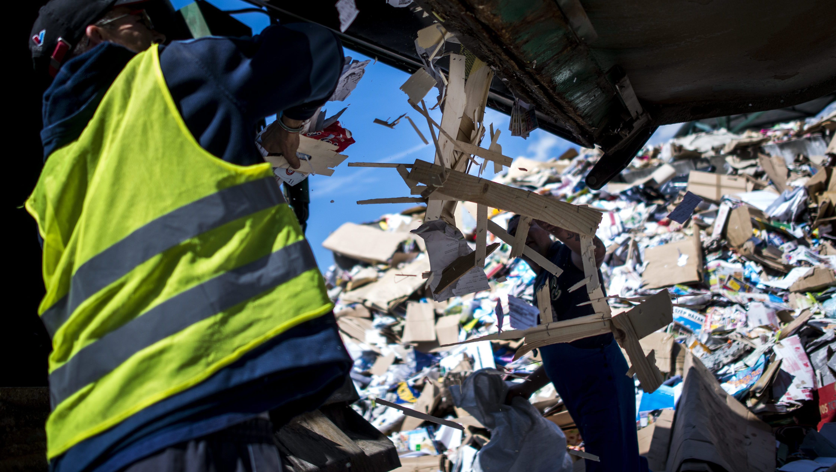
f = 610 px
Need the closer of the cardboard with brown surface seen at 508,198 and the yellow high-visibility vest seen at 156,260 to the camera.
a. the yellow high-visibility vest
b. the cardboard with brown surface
a
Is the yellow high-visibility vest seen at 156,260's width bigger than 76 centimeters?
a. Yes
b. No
b
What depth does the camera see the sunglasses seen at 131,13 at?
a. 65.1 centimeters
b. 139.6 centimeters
b
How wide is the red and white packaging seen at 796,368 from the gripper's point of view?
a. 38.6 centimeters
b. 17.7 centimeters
b
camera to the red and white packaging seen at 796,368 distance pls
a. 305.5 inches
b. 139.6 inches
b
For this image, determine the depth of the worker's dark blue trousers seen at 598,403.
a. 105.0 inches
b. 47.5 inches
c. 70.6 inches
a
